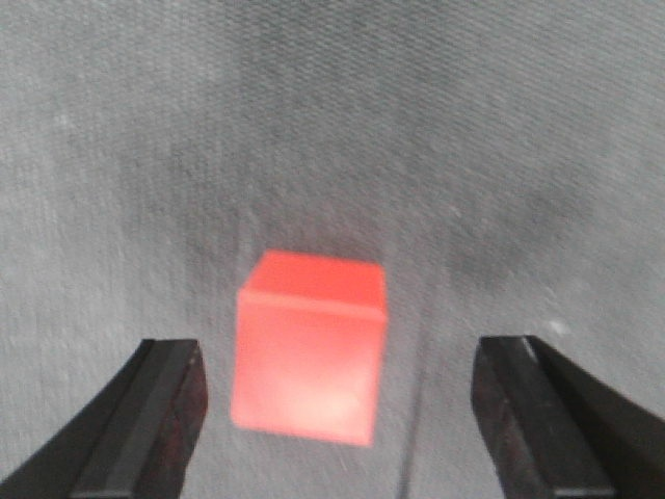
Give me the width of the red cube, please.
About 3.2 cm.
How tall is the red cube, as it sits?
About 3.1 cm.
